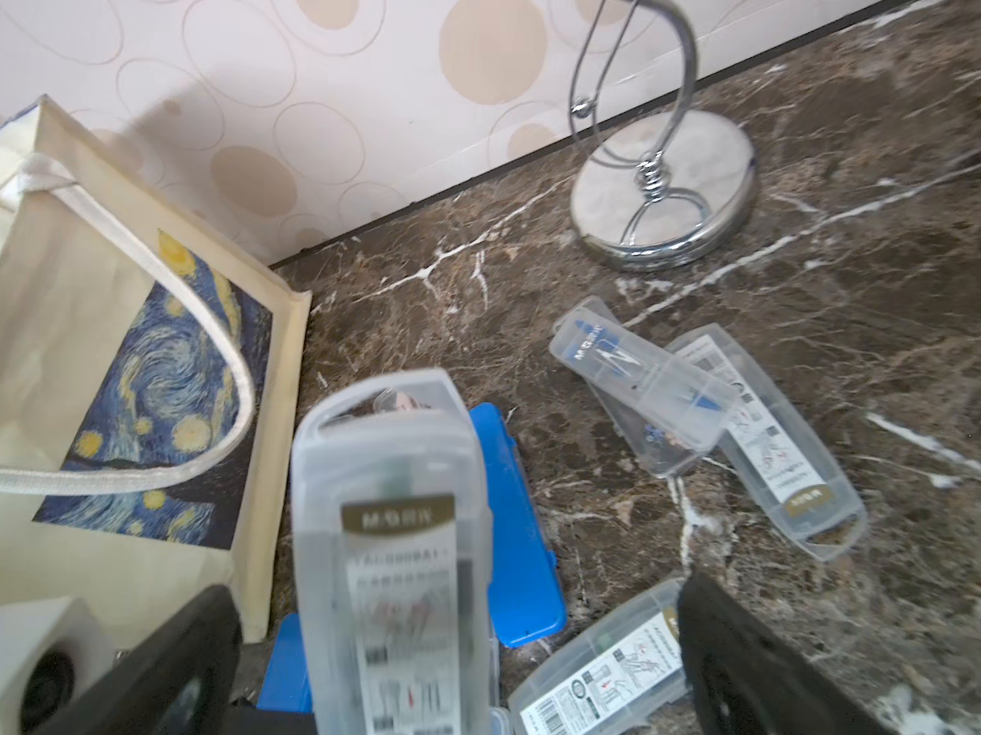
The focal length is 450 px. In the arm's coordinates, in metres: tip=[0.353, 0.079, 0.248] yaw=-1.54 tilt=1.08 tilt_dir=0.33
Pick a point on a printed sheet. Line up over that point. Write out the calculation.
Printed sheet: pixel (395, 547)
Where the gripper would land: (476, 607)
Error right in the image ≈ -0.010 m
Error up in the image ≈ 0.009 m
Image right, in the arm's axes = (cos(yaw), sin(yaw)) = (cos(-1.54), sin(-1.54)) = (0.031, -1.000)
Image up, in the arm's axes = (-sin(yaw), cos(yaw)) = (1.000, 0.031)
Move = error right · image right + error up · image up = -0.010 · (0.031, -1.000) + 0.009 · (1.000, 0.031) = (0.009, 0.010) m
Goal = tip + move = (0.353, 0.079) + (0.009, 0.010) = (0.362, 0.089) m
Distance to move = √(0.009² + 0.010²) = 0.013 m
Lined up before the move (within 0.02 m)? 0.013 < 0.02, so yes
